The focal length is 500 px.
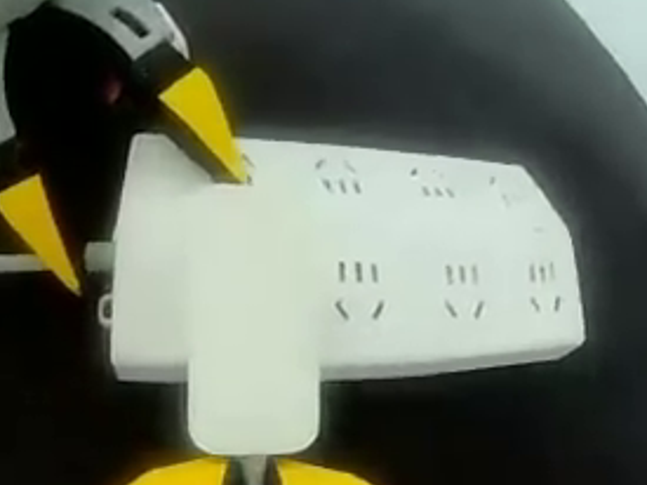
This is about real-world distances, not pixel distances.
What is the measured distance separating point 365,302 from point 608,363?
0.16 meters

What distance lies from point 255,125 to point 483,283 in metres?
0.14

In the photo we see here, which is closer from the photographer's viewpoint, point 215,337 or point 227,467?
point 227,467

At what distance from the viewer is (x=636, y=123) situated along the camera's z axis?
15.92 inches

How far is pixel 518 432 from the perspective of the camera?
20.3 cm

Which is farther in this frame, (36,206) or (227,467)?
(36,206)

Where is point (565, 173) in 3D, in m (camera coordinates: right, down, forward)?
(0.168, -0.046, 0.314)

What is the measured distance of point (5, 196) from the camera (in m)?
0.16

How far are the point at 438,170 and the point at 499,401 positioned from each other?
0.359ft

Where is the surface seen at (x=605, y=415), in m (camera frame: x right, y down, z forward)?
(0.150, 0.089, 0.220)

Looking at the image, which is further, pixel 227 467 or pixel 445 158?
pixel 445 158

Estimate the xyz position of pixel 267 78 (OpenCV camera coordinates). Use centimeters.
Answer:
(-3.1, -9.4, 27.6)

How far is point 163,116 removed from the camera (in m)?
0.18

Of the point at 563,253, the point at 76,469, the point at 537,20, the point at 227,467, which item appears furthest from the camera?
the point at 537,20

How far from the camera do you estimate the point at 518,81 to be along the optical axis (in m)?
0.36

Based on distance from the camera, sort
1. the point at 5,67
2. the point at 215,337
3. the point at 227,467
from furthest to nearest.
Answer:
the point at 5,67
the point at 215,337
the point at 227,467

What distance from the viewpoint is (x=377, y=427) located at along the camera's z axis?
18.7cm

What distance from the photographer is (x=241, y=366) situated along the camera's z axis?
11.9cm

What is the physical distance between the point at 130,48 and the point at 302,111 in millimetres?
111

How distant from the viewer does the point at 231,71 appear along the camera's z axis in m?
0.27

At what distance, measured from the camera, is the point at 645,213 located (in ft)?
1.07

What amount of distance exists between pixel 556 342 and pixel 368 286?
3.73 inches

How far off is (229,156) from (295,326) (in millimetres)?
79
